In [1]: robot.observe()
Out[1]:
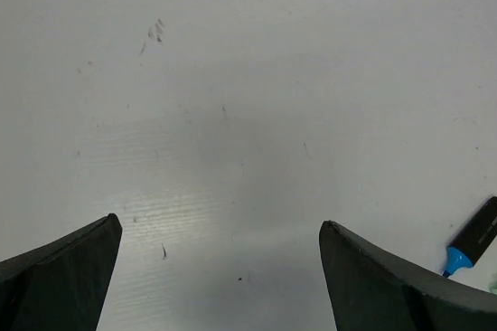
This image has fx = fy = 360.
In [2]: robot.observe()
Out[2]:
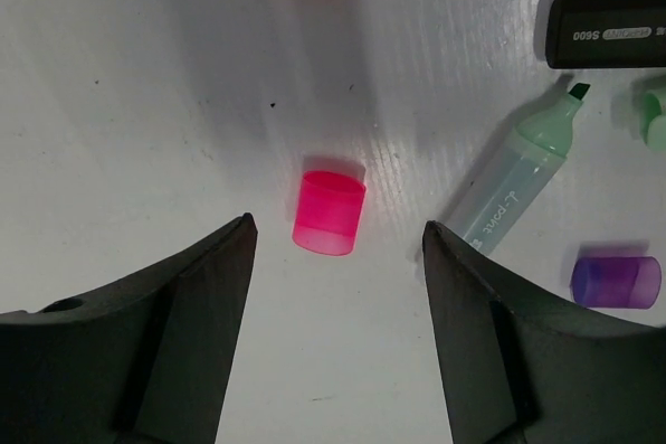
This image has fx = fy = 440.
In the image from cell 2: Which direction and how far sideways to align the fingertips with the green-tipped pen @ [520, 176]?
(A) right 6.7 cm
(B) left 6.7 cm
(A) right 6.7 cm
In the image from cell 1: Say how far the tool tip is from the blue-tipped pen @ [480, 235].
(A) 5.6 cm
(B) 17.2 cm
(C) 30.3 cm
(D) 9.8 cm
(C) 30.3 cm
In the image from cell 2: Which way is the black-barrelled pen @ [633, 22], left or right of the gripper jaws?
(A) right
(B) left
(A) right
